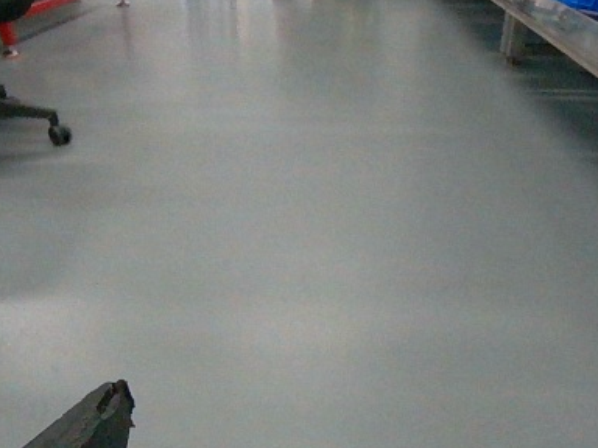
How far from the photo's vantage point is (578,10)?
5.148 feet

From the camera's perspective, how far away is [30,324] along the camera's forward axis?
1.073 metres

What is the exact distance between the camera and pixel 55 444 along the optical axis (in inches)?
3.27

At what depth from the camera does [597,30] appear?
55.98 inches

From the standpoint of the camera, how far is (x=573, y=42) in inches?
61.02

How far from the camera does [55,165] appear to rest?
1682mm

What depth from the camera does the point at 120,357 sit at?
99.2 cm

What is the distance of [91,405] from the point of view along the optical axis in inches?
3.60
